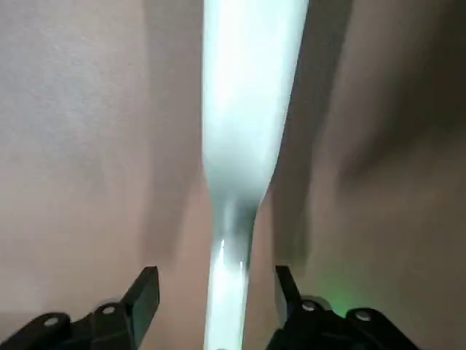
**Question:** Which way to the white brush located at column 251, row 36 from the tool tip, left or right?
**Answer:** right

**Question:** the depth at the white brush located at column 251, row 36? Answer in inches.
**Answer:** roughly 4.5 inches

